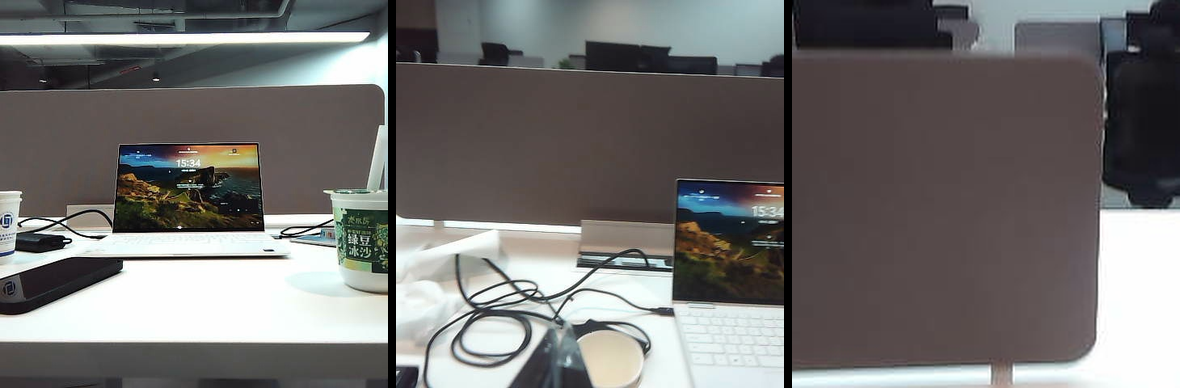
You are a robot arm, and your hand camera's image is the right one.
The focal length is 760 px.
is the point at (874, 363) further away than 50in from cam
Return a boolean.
False
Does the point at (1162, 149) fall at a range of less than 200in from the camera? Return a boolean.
True
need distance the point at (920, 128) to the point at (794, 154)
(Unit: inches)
4.8in.
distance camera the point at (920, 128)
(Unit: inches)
29.0in.
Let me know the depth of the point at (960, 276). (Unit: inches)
30.3in.
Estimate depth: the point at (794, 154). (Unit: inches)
29.1in.
